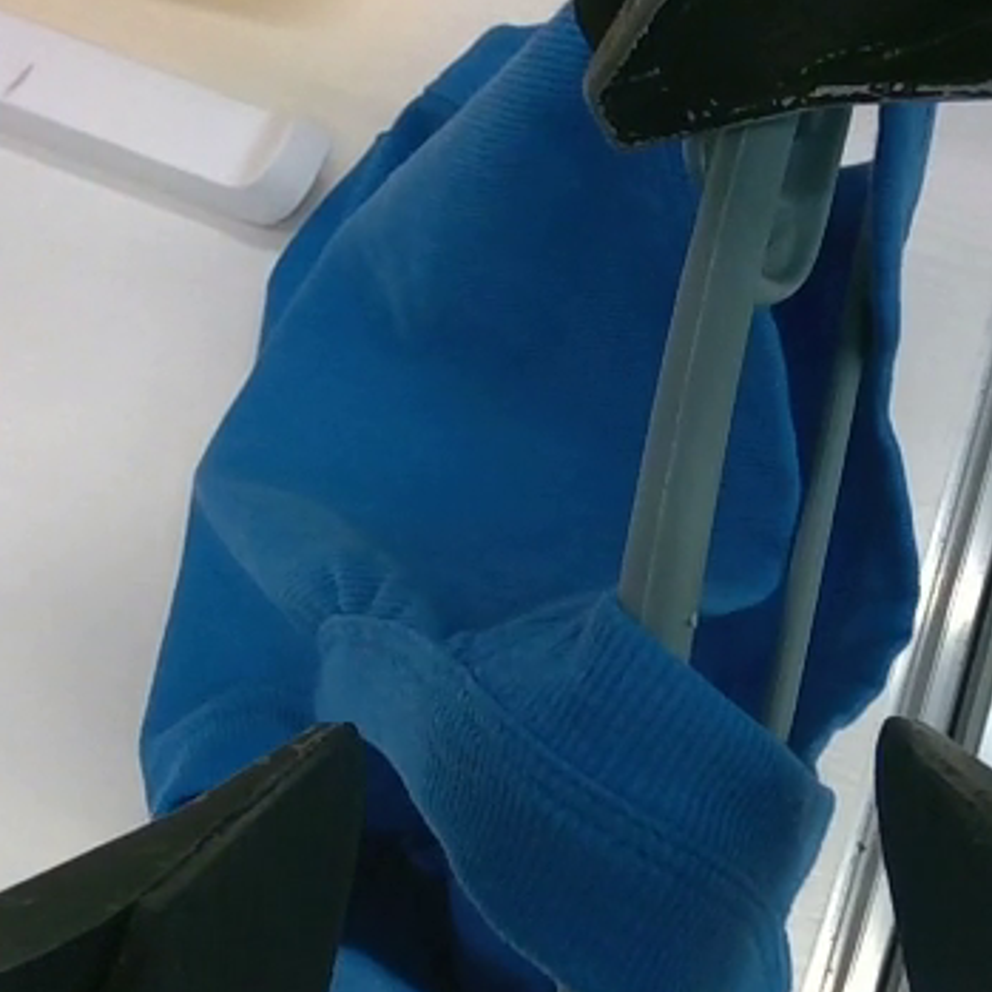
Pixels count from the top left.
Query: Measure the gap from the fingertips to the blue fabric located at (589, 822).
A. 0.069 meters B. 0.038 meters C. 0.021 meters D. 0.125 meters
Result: C
